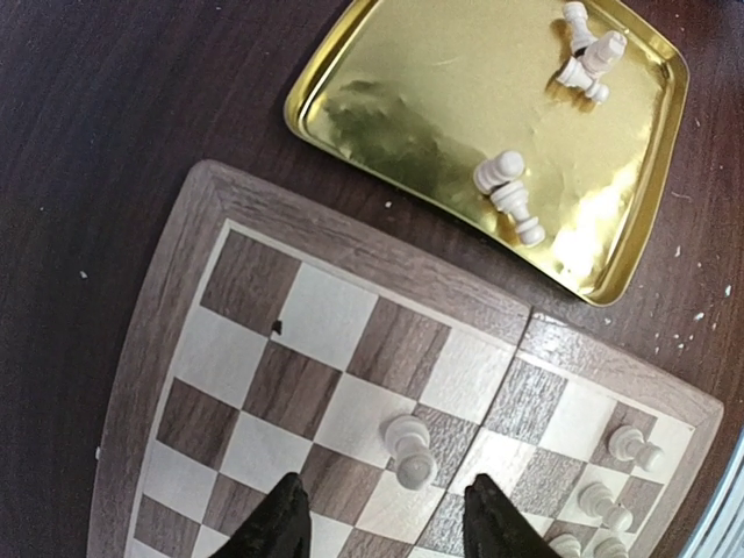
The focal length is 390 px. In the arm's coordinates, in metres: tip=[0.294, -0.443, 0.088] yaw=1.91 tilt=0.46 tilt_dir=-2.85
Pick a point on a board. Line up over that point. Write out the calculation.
Board: at (293, 328)
Where the gripper would land: (384, 440)
Error right in the image ≈ -0.033 m
Error up in the image ≈ 0.041 m
Image right, in the arm's axes = (cos(yaw), sin(yaw)) = (cos(1.91), sin(1.91)) = (-0.333, 0.943)
Image up, in the arm's axes = (-sin(yaw), cos(yaw)) = (-0.943, -0.333)
Move = error right · image right + error up · image up = -0.033 · (-0.333, 0.943) + 0.041 · (-0.943, -0.333) = (-0.028, -0.045) m
New position = tip + move = (0.294, -0.443) + (-0.028, -0.045) = (0.266, -0.488) m
Distance to move = √((-0.028)² + (-0.045)²) = 0.053 m
Already lined up (within 0.02 m)? 0.053 ≥ 0.02, so no
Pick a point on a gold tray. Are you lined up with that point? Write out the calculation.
Gold tray: at (416, 90)
Where the gripper would land: (384, 440)
Error right in the image ≈ 0.015 m
Error up in the image ≈ 0.148 m
Image right, in the arm's axes = (cos(yaw), sin(yaw)) = (cos(1.91), sin(1.91)) = (-0.333, 0.943)
Image up, in the arm's axes = (-sin(yaw), cos(yaw)) = (-0.943, -0.333)
Move = error right · image right + error up · image up = 0.015 · (-0.333, 0.943) + 0.148 · (-0.943, -0.333) = (-0.145, -0.035) m
New position = tip + move = (0.294, -0.443) + (-0.145, -0.035) = (0.149, -0.478) m
Distance to move = √((-0.145)² + (-0.035)²) = 0.149 m
Lined up (within 0.02 m)? 0.149 ≥ 0.02, so no
